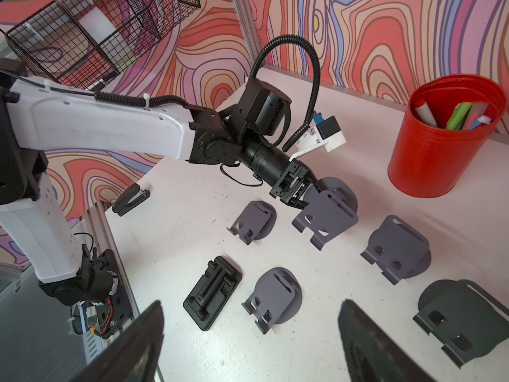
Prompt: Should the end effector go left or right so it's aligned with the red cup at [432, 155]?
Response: right

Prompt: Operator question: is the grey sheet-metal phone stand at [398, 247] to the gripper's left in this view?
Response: no

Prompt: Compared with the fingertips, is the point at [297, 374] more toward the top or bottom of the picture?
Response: bottom

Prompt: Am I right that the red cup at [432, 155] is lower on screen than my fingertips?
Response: no

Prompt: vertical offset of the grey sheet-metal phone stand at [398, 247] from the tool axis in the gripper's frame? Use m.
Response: 0.118 metres down

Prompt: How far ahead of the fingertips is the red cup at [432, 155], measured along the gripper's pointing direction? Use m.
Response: about 0.238 metres

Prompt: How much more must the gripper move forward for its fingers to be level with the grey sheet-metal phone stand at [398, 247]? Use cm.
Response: about 18.1 centimetres

